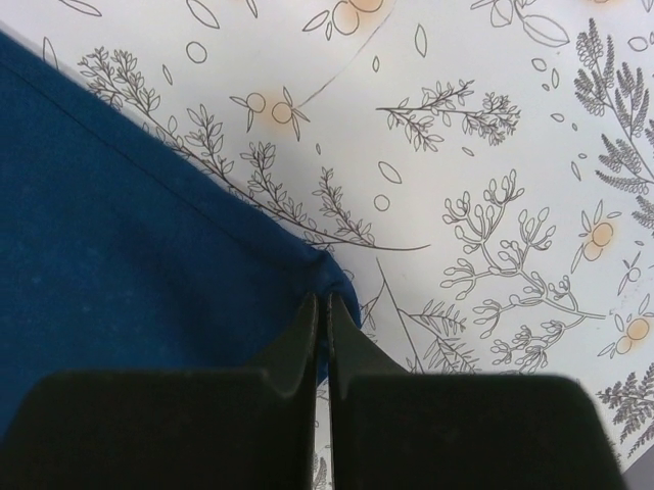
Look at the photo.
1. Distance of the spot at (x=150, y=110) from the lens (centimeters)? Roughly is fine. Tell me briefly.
From the lens, the spot at (x=150, y=110) is about 13 centimetres away.
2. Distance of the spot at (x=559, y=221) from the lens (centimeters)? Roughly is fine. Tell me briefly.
From the lens, the spot at (x=559, y=221) is about 17 centimetres away.
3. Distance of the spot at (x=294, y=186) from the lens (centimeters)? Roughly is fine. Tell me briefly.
From the lens, the spot at (x=294, y=186) is about 14 centimetres away.
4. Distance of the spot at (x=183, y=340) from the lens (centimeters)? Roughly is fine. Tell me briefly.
From the lens, the spot at (x=183, y=340) is about 15 centimetres away.
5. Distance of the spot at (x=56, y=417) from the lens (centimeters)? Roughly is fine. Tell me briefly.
From the lens, the spot at (x=56, y=417) is about 3 centimetres away.
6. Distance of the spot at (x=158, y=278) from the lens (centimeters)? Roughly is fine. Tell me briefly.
From the lens, the spot at (x=158, y=278) is about 14 centimetres away.
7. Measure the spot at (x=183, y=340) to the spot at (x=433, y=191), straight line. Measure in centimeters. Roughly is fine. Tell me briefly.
The spot at (x=183, y=340) and the spot at (x=433, y=191) are 11 centimetres apart.
